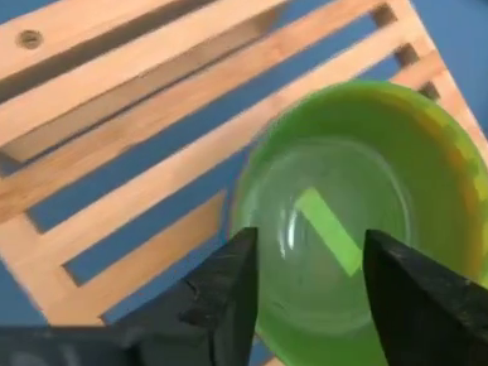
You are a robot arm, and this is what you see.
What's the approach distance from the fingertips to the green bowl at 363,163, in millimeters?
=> ~86 mm
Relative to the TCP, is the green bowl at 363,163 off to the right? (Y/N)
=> Y
